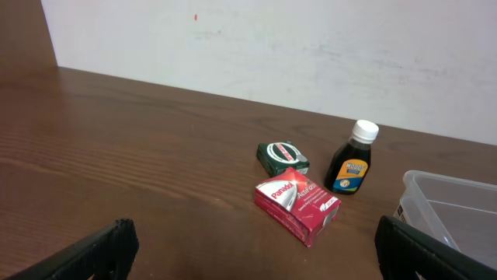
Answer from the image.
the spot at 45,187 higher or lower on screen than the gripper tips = higher
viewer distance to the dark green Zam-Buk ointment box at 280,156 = 15.3 inches
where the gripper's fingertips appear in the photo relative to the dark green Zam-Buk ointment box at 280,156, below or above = below
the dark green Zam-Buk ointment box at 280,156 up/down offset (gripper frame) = down by 4.8 inches
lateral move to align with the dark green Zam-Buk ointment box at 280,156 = right by 1.8 inches
